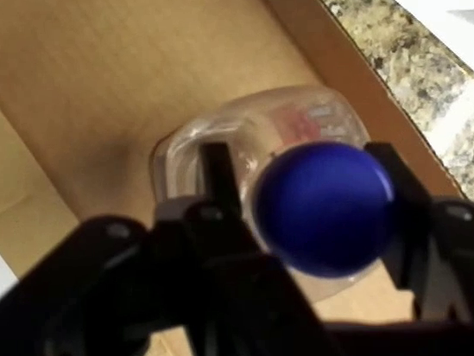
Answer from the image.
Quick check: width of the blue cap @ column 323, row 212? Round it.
That'd be about 3 centimeters.
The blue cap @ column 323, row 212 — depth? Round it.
Estimated at 14 centimeters.
